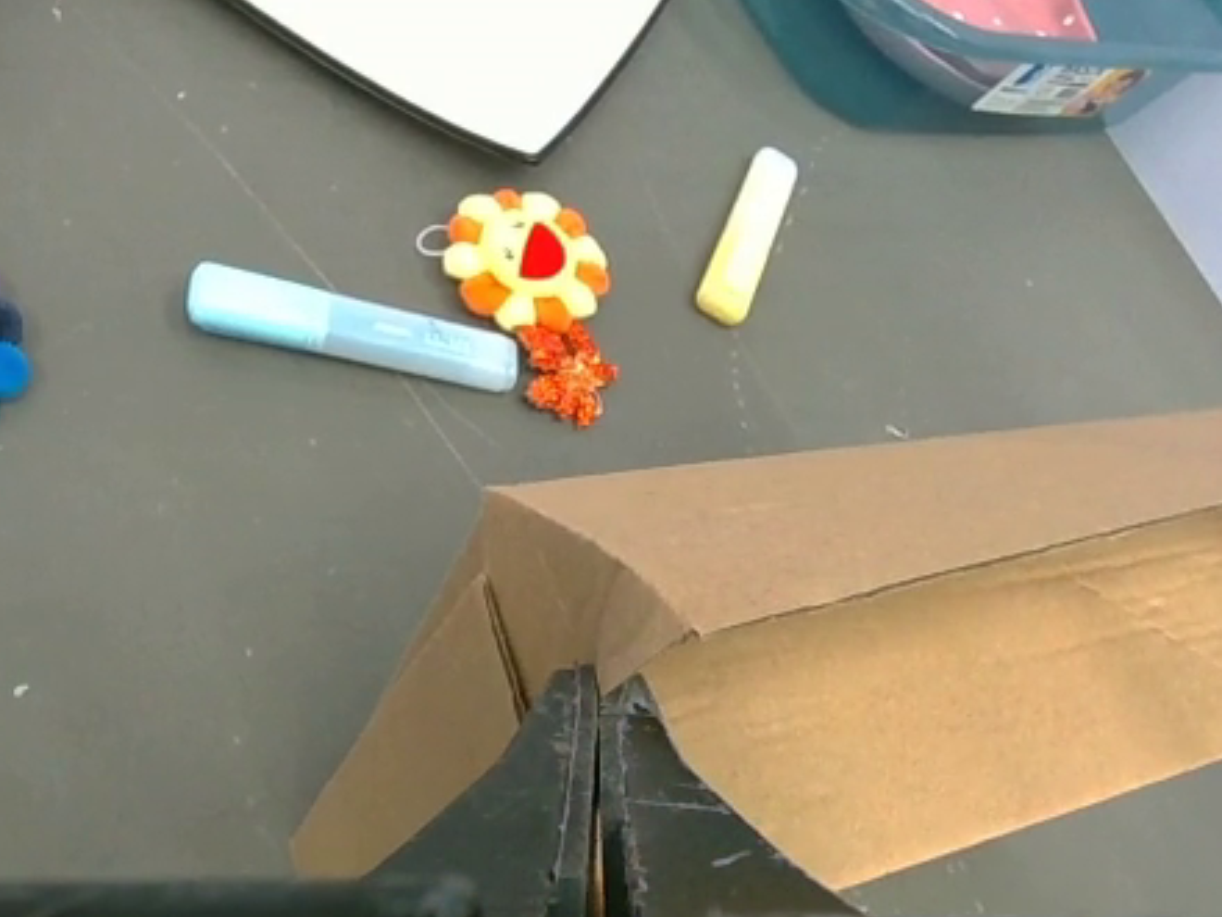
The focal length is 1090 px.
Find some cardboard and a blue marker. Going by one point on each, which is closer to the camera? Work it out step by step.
Cardboard: pixel (915, 648), depth ≈ 20.6 cm
Blue marker: pixel (240, 307), depth ≈ 36.7 cm
Compare the depths: 20.6 < 36.7
Closer to the camera: cardboard
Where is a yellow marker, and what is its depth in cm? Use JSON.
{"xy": [748, 240], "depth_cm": 49.6}
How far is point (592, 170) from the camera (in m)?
0.492
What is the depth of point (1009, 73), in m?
0.577
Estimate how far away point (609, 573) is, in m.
0.141
